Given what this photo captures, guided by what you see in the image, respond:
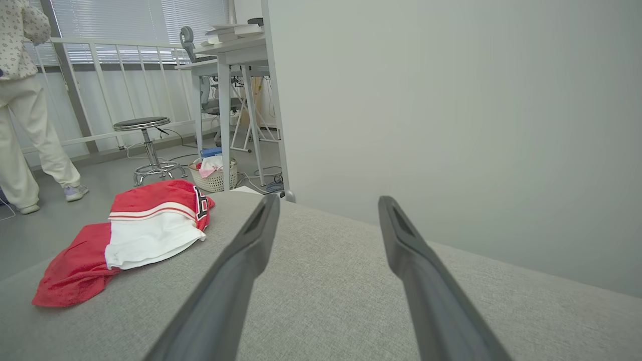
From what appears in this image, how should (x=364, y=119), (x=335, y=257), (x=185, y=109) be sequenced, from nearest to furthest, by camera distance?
(x=335, y=257) → (x=364, y=119) → (x=185, y=109)

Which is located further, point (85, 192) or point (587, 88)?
point (85, 192)

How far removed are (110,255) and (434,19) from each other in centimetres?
64.6

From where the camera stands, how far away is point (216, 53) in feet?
3.54

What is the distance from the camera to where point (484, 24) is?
40.5cm

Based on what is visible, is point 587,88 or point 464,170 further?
point 464,170

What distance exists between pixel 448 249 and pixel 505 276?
76 mm

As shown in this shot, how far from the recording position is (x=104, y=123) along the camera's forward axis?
8.044 ft

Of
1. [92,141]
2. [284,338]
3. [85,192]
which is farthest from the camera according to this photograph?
[92,141]

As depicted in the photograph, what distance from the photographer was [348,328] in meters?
0.23

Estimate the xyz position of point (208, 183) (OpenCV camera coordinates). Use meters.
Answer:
(-0.684, 0.022, 1.504)

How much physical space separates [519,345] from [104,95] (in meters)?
3.27

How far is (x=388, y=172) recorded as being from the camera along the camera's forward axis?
61.3 centimetres

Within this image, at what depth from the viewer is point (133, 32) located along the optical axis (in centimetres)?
246.7

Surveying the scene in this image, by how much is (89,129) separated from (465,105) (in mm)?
3217

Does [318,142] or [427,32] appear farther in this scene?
[318,142]

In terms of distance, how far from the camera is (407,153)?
1.863 ft

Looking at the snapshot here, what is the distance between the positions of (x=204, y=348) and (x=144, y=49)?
3433mm

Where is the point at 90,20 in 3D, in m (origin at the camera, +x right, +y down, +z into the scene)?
(-2.160, -1.496, 2.181)

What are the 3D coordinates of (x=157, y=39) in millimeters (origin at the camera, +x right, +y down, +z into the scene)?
(-1800, -1556, 2652)

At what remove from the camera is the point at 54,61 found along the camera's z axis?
2093mm

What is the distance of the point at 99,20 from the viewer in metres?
2.24

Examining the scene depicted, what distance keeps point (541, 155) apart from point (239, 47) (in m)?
1.01
